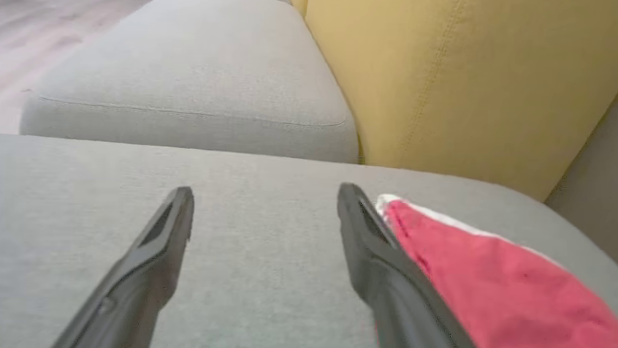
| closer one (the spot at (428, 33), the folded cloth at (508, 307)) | folded cloth at (508, 307) |
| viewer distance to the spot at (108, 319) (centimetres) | 6.3 |
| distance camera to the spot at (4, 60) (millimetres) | 1376 |
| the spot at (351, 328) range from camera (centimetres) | 22.8 |
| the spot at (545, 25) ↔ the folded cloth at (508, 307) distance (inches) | 15.9 |
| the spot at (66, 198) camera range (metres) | 0.267 |
